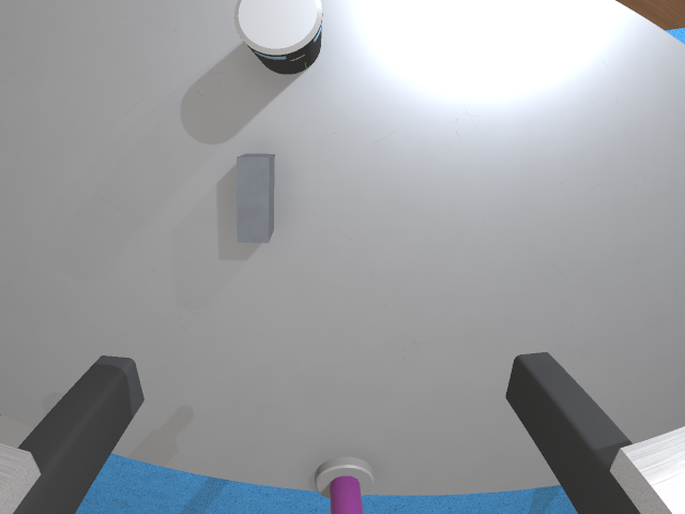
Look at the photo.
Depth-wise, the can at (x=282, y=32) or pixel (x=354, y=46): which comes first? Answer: can at (x=282, y=32)
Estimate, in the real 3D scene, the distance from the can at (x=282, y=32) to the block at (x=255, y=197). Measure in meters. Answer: 0.158
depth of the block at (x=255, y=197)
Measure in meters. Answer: 0.366
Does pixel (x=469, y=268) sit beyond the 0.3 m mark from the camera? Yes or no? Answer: Yes.
